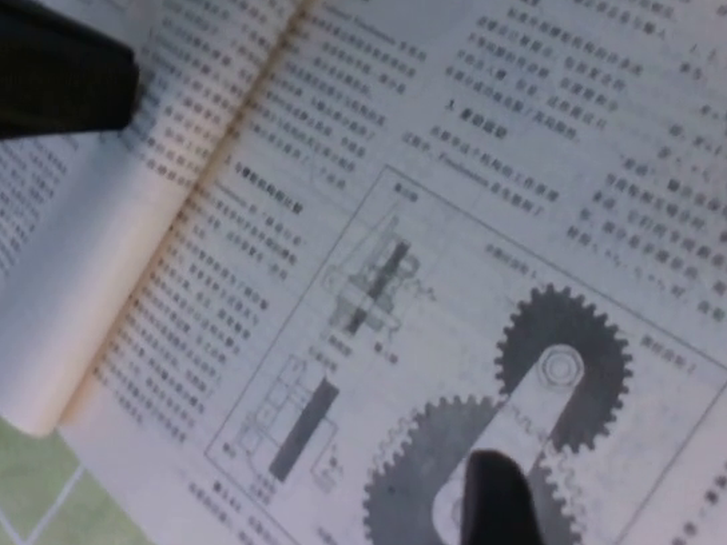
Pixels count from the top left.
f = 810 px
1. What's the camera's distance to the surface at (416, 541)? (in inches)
~8.5 in
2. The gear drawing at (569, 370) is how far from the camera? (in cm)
~20.8 cm
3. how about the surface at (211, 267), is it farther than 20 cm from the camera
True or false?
true
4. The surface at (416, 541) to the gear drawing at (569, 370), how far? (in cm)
~6.1 cm
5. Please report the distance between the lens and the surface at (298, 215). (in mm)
~254 mm
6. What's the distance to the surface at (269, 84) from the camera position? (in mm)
~272 mm
